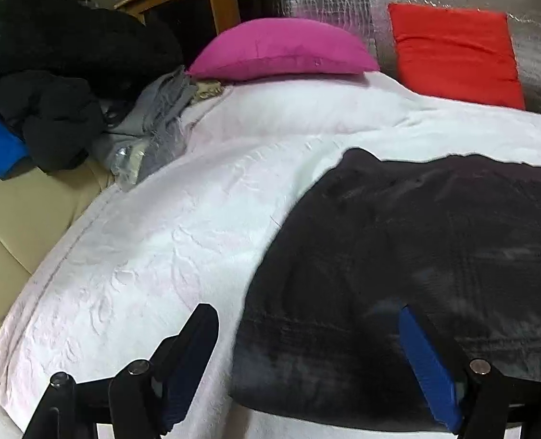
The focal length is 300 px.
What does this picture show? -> A dark piece of fabric is spread out on a white-covered bed with two bright cushions at the back, and gripper fingers reach in at the bottom.
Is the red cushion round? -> No, it looks squarish.
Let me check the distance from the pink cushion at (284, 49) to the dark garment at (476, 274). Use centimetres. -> 54.7 centimeters
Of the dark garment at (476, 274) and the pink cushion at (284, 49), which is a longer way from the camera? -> The pink cushion
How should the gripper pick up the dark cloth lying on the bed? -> Pinch it at an edge or corner and lift gently so it doesn't bunch up.
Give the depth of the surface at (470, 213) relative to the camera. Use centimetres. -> 21.4 centimeters
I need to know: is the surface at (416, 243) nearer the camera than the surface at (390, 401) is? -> No
